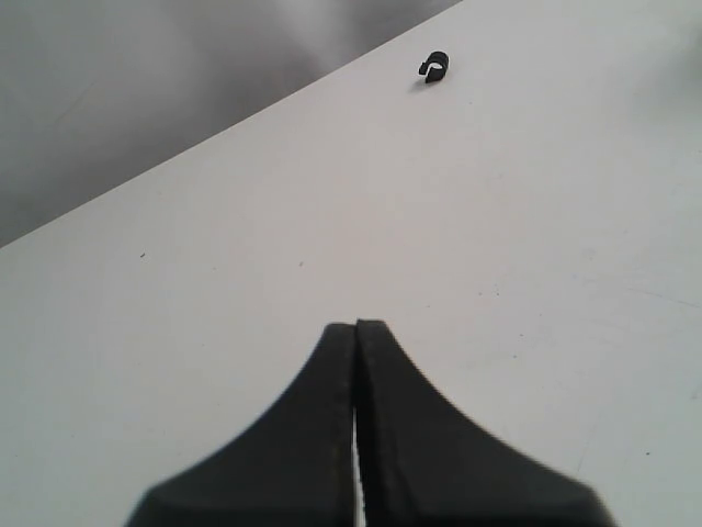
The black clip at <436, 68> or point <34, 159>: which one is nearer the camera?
The black clip at <436, 68> is closest.
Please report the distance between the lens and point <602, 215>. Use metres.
Maybe 0.319m.
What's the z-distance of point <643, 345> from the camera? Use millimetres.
I'd estimate 255mm.
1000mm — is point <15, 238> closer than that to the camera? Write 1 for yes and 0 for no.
1
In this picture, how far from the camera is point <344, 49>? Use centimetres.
69.0cm, roughly.
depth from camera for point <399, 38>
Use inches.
Its depth is about 24.3in.
